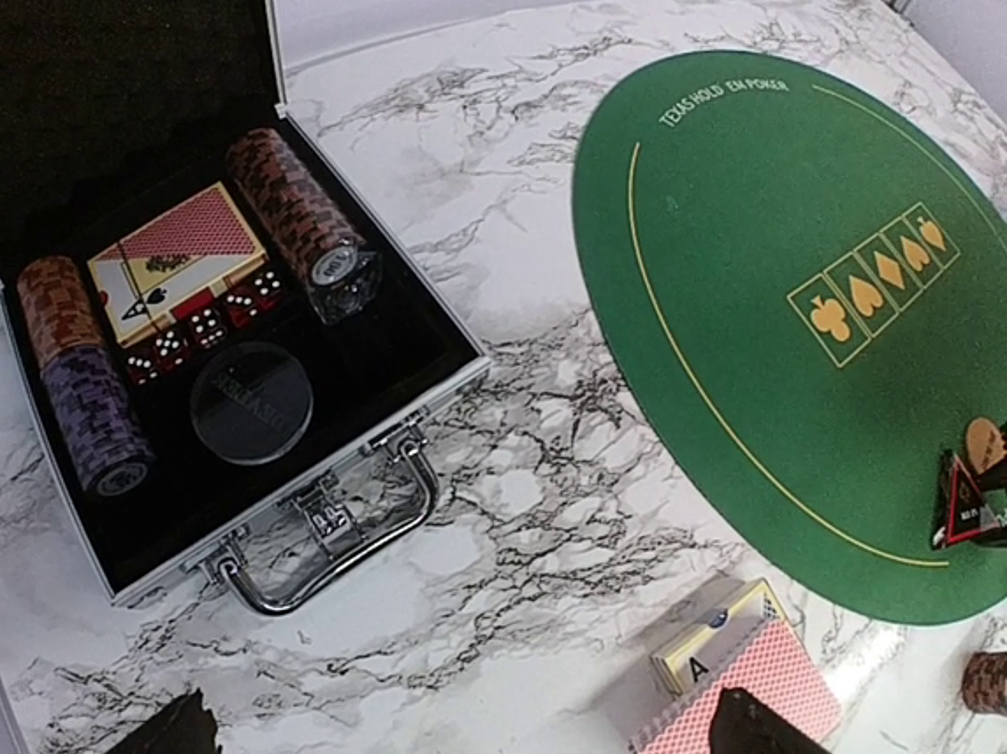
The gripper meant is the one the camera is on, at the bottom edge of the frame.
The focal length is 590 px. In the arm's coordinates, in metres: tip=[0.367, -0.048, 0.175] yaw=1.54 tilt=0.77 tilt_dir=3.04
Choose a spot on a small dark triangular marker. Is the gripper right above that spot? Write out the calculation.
Small dark triangular marker: at (965, 519)
Where the gripper would land: (438, 669)
Gap right in the image ≈ 0.341 m
Gap up in the image ≈ 0.052 m
Image right, in the arm's axes = (cos(yaw), sin(yaw)) = (cos(1.54), sin(1.54)) = (0.031, 1.000)
Image up, in the arm's axes = (-sin(yaw), cos(yaw)) = (-1.000, 0.031)
Move = gap right × image right + gap up × image up = 0.341 × (0.031, 1.000) + 0.052 × (-1.000, 0.031) = (-0.041, 0.343) m
Target = tip + move = (0.367, -0.048) + (-0.041, 0.343) = (0.326, 0.295) m
Length of the move = √((-0.041)² + 0.343²) = 0.345 m
Lined up (within 0.02 m)? 0.345 ≥ 0.02, so no
